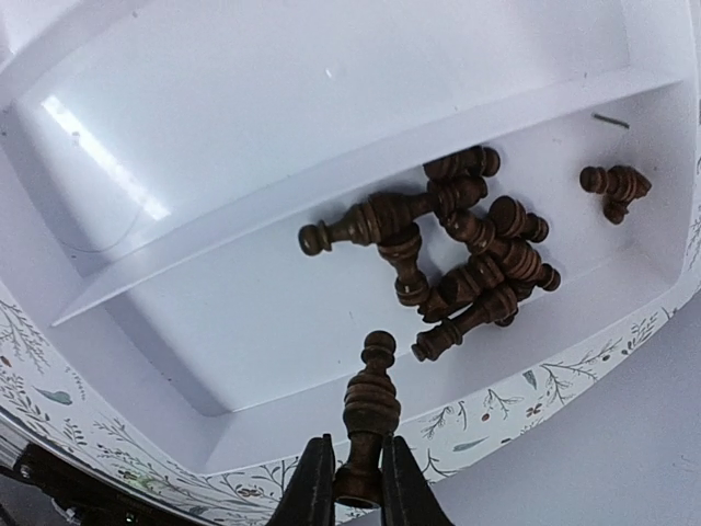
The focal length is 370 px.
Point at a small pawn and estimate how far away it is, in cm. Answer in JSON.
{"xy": [370, 413], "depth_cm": 9.5}
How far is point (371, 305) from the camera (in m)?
0.16
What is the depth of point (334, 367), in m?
0.17
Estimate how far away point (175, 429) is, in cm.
15.3
